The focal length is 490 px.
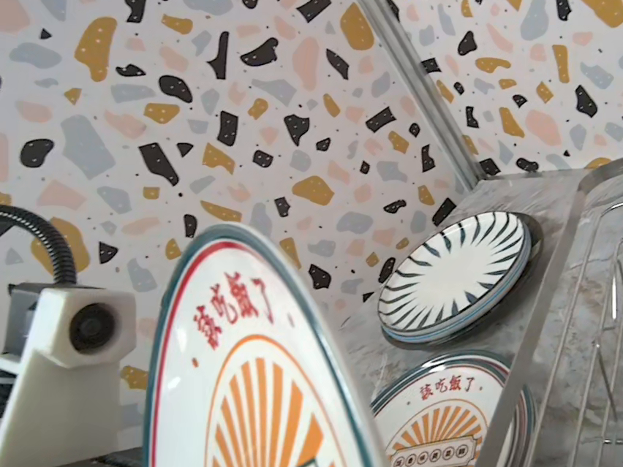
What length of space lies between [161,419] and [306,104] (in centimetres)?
64.5

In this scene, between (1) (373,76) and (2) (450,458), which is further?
(1) (373,76)

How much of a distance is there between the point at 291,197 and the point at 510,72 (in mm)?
373

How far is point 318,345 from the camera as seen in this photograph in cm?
9.8

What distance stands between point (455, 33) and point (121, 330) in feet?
2.05

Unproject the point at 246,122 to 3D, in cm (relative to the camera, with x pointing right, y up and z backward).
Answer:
(-8.2, 15.1, -77.7)

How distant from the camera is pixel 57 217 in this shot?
0.72 metres

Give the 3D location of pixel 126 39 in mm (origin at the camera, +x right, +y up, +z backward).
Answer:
(-221, 233, -734)

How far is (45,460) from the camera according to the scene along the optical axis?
251mm

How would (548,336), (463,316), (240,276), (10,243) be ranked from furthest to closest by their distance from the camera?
(10,243), (463,316), (548,336), (240,276)

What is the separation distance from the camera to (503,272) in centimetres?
50.2

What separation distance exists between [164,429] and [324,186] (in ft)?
2.05

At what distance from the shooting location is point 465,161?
2.803 ft

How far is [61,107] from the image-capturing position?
28.21 inches

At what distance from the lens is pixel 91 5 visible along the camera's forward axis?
2.371 ft

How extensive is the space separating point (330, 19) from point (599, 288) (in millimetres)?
579

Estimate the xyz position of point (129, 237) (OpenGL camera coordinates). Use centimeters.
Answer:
(-22.3, -0.6, -73.8)

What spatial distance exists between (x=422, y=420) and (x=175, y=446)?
11.00 inches

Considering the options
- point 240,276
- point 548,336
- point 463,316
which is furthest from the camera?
point 463,316

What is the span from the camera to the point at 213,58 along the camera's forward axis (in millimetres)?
763

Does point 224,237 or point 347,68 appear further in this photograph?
point 347,68

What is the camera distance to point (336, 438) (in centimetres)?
10.4

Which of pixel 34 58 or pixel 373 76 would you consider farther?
pixel 373 76
